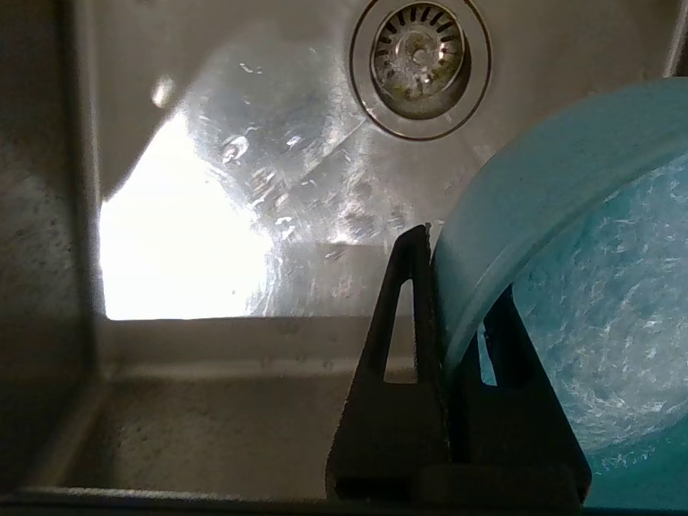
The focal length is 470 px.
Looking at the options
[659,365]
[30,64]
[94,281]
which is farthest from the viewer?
[94,281]

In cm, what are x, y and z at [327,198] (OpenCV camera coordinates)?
(-1.3, -4.8, 37.8)

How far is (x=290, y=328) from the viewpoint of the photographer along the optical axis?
40.7cm

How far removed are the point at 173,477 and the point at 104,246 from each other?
0.551ft

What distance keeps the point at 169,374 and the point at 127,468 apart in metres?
0.09

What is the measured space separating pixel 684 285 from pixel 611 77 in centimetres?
32.1

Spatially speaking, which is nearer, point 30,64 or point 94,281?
point 30,64

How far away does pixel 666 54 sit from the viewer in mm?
380

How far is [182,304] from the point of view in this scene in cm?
38.0

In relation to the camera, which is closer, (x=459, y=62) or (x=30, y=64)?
(x=30, y=64)

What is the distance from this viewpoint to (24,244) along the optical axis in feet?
0.87

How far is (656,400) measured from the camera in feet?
0.50

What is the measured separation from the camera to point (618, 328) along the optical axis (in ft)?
0.48

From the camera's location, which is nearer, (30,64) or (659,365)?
(659,365)

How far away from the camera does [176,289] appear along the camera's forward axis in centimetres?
37.4

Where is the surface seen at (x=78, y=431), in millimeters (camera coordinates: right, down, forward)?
(-177, 116, 326)

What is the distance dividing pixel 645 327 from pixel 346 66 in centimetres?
27.6

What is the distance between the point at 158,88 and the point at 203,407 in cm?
23.1

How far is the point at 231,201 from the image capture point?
363mm

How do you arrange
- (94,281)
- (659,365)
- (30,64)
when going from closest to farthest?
(659,365), (30,64), (94,281)

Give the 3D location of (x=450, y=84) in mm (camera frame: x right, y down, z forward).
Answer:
(84, -137, 364)

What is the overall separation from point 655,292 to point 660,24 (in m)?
0.35

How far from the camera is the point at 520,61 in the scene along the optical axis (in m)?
0.37
